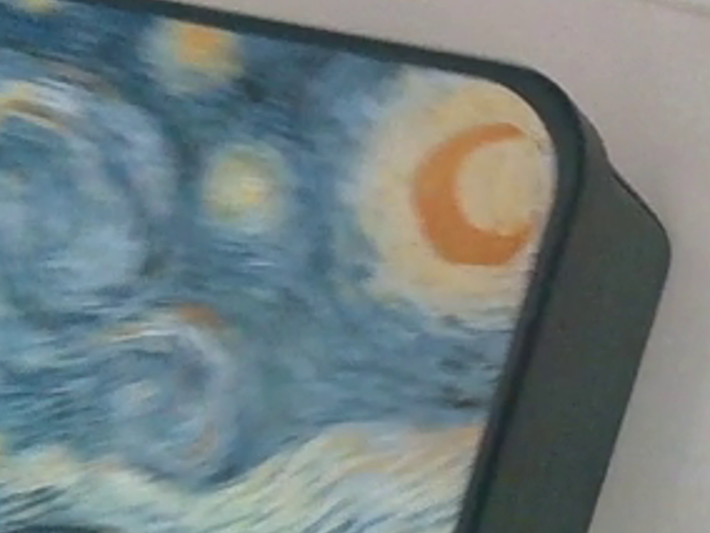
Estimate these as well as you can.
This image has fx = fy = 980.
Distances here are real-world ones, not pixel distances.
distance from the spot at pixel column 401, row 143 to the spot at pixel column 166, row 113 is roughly four centimetres
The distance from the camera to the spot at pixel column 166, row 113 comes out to sixteen centimetres.
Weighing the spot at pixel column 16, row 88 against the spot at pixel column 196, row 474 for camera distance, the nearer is the spot at pixel column 196, row 474.
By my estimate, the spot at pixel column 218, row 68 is sixteen centimetres from the camera.
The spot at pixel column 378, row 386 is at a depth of thirteen centimetres.
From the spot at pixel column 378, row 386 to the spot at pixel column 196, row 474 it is three centimetres.
